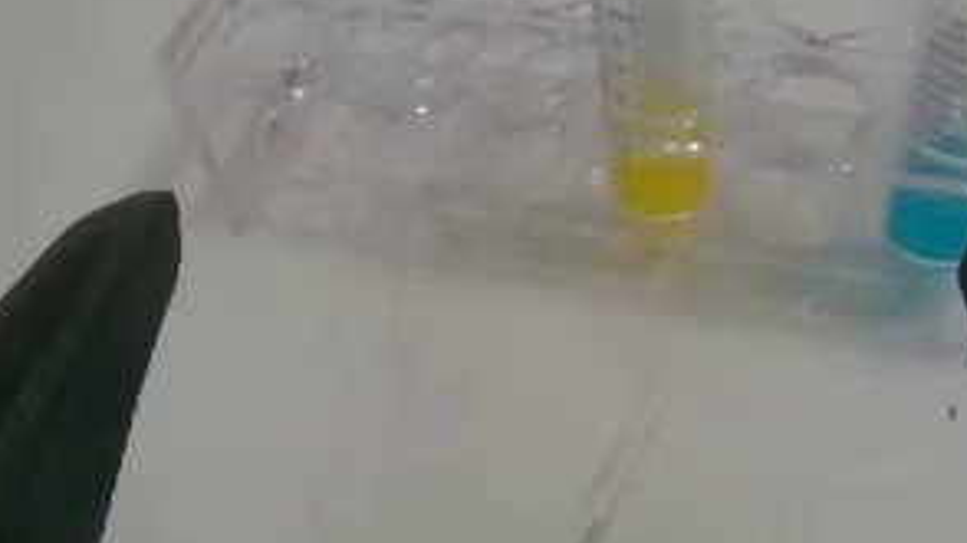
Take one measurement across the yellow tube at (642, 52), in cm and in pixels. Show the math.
Actual size ≈ 2.8 cm
Opposite edges: (600, 52), (712, 52)
Size in pixels = 712 - 600 = 112 px
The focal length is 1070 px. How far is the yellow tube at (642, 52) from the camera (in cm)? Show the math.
Distance = focal length × actual size / size in pixels = 1070 × 2.8 / 112 = 26.8 cm
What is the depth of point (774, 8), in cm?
37.7
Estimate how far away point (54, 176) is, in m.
0.378
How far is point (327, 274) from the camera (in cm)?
33.7
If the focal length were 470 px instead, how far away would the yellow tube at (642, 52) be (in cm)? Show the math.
Distance = focal length × actual size / size in pixels = 470 × 2.8 / 112 = 11.8 cm
